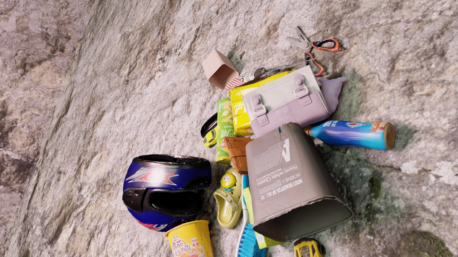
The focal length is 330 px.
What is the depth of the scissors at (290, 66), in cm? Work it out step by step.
Opposite edges: (260, 76), (314, 59)
Physical span across the line of sight ≈ 16.8 cm
Apparent span = √((314 - 260)² + (76 - 59)²) = 57 px
Depth = focal length · physical span / apparent span = 330 · 16.8 / 57 = 97.3 cm
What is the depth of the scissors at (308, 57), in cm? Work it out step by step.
Opposite edges: (286, 38), (326, 73)
Physical span across the line of sight ≈ 15.8 cm
Apparent span = √((326 - 286)² + (73 - 38)²) = 53 px
Depth = focal length · physical span / apparent span = 330 · 15.8 / 53 = 98.4 cm
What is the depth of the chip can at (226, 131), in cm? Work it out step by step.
Opposite edges: (227, 98), (224, 164)
Physical span across the line of sight ≈ 22.0 cm
Apparent span = √((227 - 224)² + (164 - 98)²) = 66 px
Depth = focal length · physical span / apparent span = 330 · 22.0 / 66 = 110.0 cm
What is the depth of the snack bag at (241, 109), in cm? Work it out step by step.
Opposite edges: (278, 73), (237, 135)
Physical span across the line of sight ≈ 22.6 cm
Apparent span = √((278 - 237)² + (135 - 73)²) = 74 px
Depth = focal length · physical span / apparent span = 330 · 22.6 / 74 = 100.8 cm
